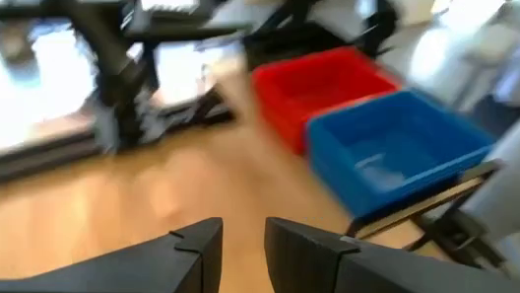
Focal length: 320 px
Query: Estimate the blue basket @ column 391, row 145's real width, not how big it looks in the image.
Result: 6.6 in
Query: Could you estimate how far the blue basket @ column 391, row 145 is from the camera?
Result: 16.5 in
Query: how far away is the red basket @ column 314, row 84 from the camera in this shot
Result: 20.3 in
